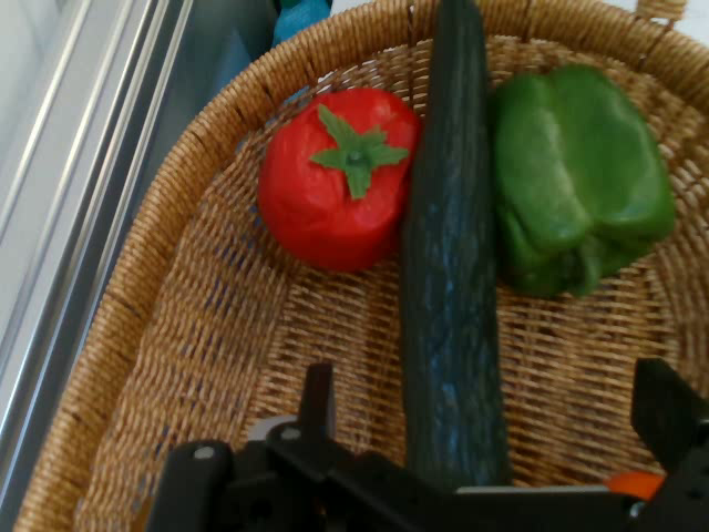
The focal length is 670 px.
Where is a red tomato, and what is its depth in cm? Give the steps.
Position in the image: (332, 183)
Opposite edges: (316, 266), (352, 89)
Span in pixels = √((352 - 316)² + (266 - 89)²) = 181 px
True span ≈ 7.3 cm
Depth = focal length × true span / span in pixels = 670 × 7.3 / 181 = 27.0 cm
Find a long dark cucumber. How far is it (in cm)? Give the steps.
Position in the image: (450, 288)
Opposite edges: (402, 247), (493, 242)
Span in pixels = √((493 - 402)² + (247 - 242)²) = 91 px
True span ≈ 3.2 cm
Depth = focal length × true span / span in pixels = 670 × 3.2 / 91 = 23.6 cm
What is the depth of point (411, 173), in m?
0.25
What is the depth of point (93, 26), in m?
0.44
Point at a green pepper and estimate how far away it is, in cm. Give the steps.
Position in the image: (575, 194)
Opposite edges: (575, 64), (590, 293)
Span in pixels = √((590 - 575)² + (293 - 64)²) = 229 px
True span ≈ 9.0 cm
Depth = focal length × true span / span in pixels = 670 × 9.0 / 229 = 26.3 cm
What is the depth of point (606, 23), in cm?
26.6
